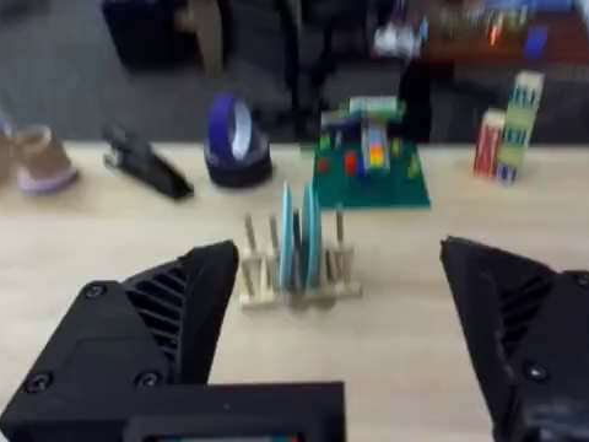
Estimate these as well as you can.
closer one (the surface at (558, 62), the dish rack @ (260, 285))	The dish rack @ (260, 285).
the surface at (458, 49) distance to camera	130cm.
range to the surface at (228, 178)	64cm.
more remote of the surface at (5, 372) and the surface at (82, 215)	The surface at (82, 215).
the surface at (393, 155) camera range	68cm.
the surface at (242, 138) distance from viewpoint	67cm.
